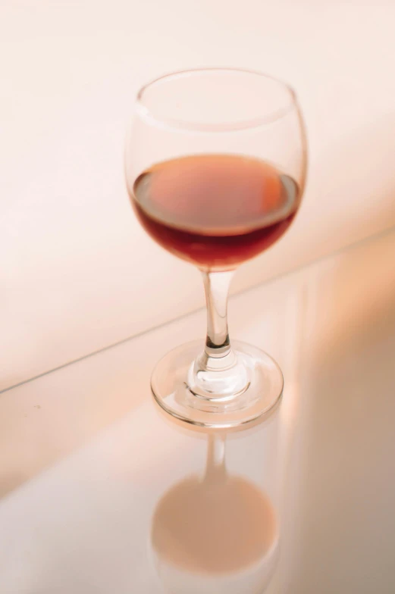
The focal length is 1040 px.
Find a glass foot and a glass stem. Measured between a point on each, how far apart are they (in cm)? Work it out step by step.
Glass foot: at (219, 402), depth ≈ 49.3 cm
Glass stem: at (217, 313), depth ≈ 49.3 cm
Gap in the image plane ≈ 4.3 cm
Depth gap = 49.3 - 49.3 = 0.0 cm
Straight-line distance = √(gap in the image plane² + depth gap²) = √(4.3² + 0.0²) = 4.3 cm
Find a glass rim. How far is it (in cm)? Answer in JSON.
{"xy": [219, 126], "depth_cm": 41.6}
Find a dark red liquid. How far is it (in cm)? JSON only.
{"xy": [215, 207], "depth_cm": 43.9}
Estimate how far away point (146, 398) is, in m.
0.508
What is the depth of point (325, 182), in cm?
60.7
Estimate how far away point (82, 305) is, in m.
0.543
